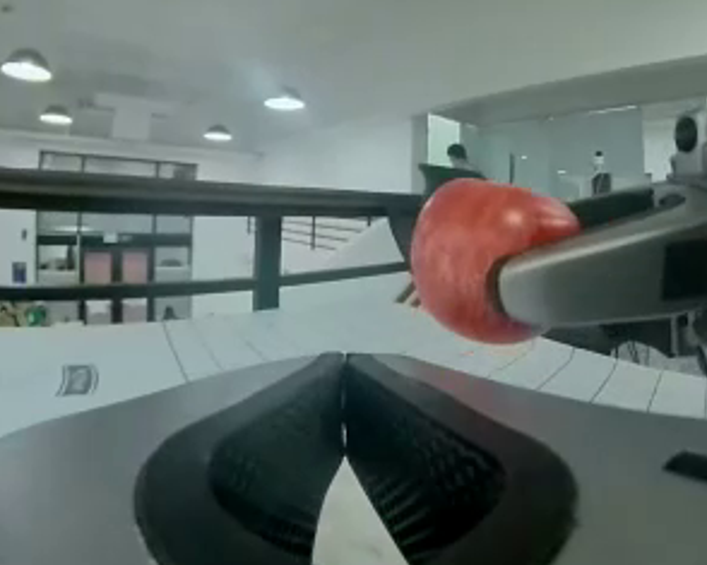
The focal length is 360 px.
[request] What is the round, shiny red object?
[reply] Apple
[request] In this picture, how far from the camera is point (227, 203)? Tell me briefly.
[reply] Point (227, 203) is at a depth of 2.5 feet.
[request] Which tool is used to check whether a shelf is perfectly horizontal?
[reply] A spirit level
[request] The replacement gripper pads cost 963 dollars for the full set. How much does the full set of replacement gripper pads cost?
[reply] 963 dollars
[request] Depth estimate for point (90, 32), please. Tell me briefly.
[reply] The distance from the camera to point (90, 32) is 11.1 feet.
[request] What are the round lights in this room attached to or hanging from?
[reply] The ceiling
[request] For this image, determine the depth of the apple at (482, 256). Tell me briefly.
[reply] The distance from the camera to the apple at (482, 256) is 0.5 feet.
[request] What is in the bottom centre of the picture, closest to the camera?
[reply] It is a pair of dark, ridged gripper fingers.
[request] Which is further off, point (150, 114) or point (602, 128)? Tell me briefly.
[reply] Between point (150, 114) and point (602, 128), the object deeper in the scene is point (150, 114).
